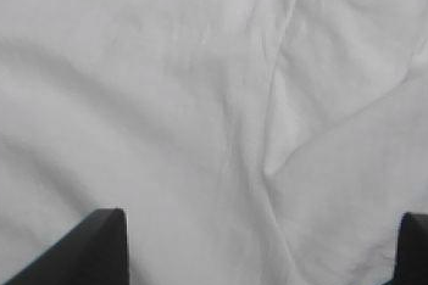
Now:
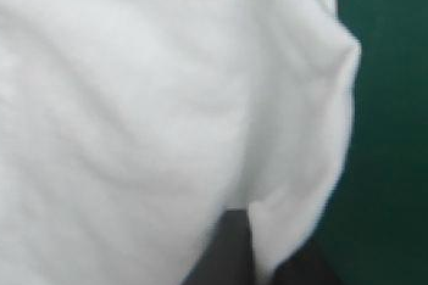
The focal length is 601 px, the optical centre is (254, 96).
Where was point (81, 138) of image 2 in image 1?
[324, 6]
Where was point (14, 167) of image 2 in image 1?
[279, 20]
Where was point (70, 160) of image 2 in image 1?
[314, 17]
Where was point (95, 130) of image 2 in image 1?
[334, 2]
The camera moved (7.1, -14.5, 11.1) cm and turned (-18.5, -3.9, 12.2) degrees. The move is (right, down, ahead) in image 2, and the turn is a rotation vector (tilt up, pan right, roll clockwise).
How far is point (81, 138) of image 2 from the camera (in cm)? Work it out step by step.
In image 1: (324, 6)
Lens distortion: small
Without the rotation = (324, 6) rotated by (18.5, 3.9, -12.2) degrees = (331, -231)
Disparity in y = -231 - 138 = -369 px
Pixels from centre = -231 - 96 = -327 px
Depth = (focal length * move down - pixels from centre * move ahead) / disparity = (601 * (-14.5) - (-327) * 11.1) / (-369) = (-8714.5 - (-3629.7)) / (-369) = -5084.8 / (-369) = 13.8 cm
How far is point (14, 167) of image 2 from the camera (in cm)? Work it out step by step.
In image 1: (279, 20)
Lens distortion: small
Without the rotation = (279, 20) rotated by (18.5, 3.9, -12.2) degrees = (284, -202)
Disparity in y = -202 - 167 = -369 px
Pixels from centre = -202 - 96 = -298 px
Depth = (focal length * move down - pixels from centre * move ahead) / disparity = (601 * (-14.5) - (-298) * 11.1) / (-369) = (-8714.5 - (-3307.8)) / (-369) = -5406.7 / (-369) = 14.7 cm
